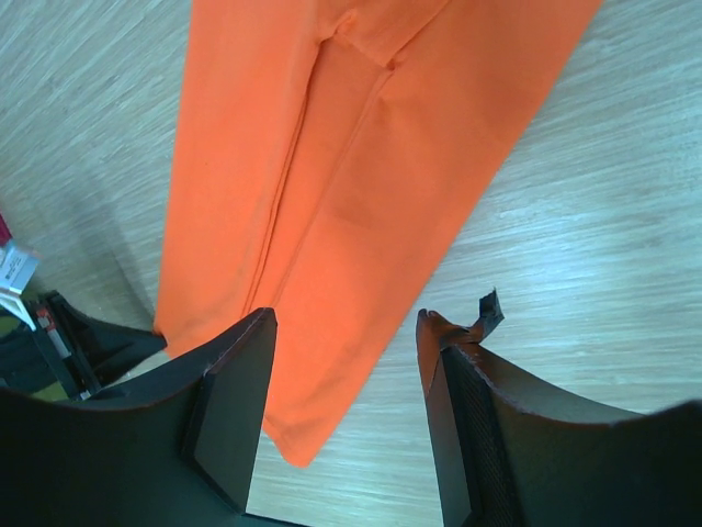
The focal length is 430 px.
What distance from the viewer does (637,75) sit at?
201mm

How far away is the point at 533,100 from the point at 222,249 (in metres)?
0.272

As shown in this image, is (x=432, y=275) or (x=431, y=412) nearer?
(x=431, y=412)

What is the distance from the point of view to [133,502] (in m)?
0.060

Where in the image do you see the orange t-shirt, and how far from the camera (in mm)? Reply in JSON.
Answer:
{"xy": [362, 165], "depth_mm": 286}

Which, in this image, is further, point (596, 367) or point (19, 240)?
point (19, 240)

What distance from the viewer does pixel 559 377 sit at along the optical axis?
27.9 cm

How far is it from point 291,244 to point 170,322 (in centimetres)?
20.0

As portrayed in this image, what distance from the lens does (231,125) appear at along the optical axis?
0.324m

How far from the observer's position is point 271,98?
0.299 meters

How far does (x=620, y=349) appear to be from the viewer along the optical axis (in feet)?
0.835

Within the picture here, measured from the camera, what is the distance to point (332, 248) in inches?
12.76

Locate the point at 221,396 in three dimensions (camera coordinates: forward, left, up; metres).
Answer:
(0.088, 0.027, -0.027)

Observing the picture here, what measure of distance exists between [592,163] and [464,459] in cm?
19.3

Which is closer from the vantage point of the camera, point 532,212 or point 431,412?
point 431,412

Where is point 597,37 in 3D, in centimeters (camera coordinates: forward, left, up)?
(20.3, -11.7, 10.7)

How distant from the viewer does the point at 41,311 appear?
1.207 feet

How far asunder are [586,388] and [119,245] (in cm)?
45.1

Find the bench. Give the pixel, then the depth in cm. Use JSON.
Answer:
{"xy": [614, 221], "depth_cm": 23.0}
